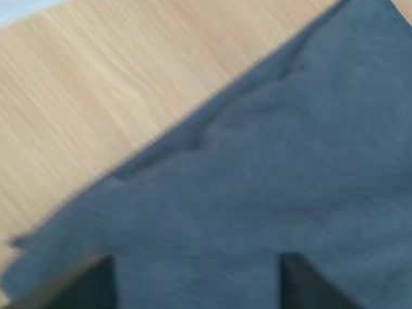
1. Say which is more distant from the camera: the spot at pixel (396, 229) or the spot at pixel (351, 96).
The spot at pixel (351, 96).
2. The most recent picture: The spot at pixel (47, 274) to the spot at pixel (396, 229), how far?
0.216 m.
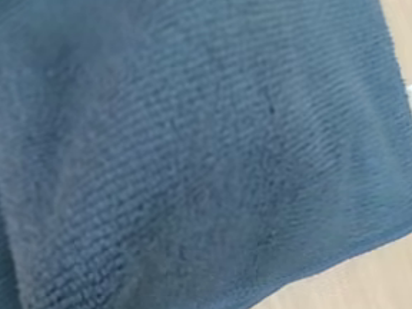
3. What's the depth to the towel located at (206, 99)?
0.150 m.
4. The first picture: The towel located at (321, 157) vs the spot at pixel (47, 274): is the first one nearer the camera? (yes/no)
No.
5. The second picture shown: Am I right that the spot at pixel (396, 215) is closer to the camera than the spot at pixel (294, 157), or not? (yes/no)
No.
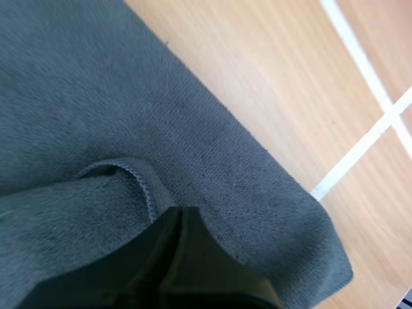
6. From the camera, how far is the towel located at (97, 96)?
0.143 m.
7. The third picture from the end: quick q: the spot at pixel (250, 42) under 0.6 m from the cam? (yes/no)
Yes.
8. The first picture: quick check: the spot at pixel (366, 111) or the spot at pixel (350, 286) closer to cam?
The spot at pixel (350, 286).
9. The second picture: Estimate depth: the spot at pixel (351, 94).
0.206 m.
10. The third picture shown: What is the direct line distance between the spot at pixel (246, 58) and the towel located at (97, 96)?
0.101 m.
